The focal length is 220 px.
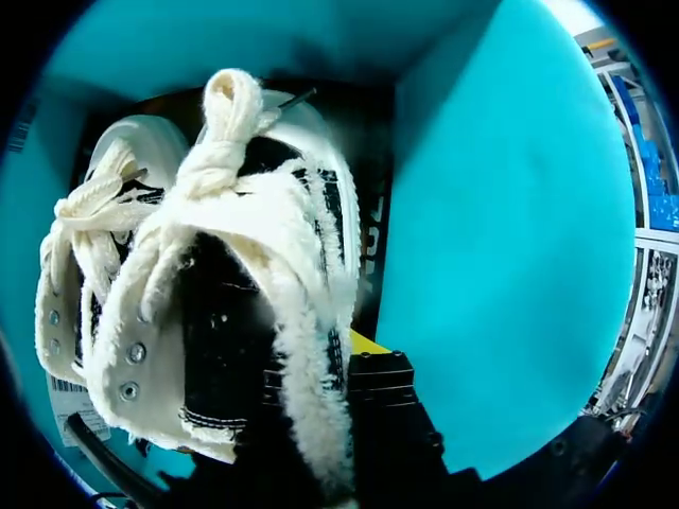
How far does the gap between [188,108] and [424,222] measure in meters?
0.194

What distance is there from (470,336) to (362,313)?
0.087 meters

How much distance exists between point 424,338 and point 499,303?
46mm

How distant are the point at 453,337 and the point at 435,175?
0.075m

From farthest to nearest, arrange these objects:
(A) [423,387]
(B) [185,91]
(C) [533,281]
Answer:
(B) [185,91], (A) [423,387], (C) [533,281]

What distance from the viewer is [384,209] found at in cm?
14.3

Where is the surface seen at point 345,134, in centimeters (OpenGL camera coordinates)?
(0.2, 8.6, -14.6)

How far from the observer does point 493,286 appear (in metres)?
0.066

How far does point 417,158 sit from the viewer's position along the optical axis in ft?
0.363

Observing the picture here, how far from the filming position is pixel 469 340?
0.074 metres

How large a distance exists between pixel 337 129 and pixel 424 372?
0.535ft

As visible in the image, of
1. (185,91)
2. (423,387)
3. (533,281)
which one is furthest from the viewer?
(185,91)

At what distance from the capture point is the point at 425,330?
0.325 ft

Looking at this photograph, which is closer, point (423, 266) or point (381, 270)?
point (423, 266)

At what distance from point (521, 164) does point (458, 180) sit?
32mm

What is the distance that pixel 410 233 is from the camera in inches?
4.63

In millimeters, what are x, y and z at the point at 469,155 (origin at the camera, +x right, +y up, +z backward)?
(52, 40, -75)

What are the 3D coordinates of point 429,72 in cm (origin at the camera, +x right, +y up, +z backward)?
(5.0, 10.5, -9.1)

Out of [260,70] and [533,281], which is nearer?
[533,281]

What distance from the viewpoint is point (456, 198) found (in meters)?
0.085

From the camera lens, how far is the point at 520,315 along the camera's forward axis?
0.053 m

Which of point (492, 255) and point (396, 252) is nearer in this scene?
point (492, 255)

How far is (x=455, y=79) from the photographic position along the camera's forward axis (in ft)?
0.241
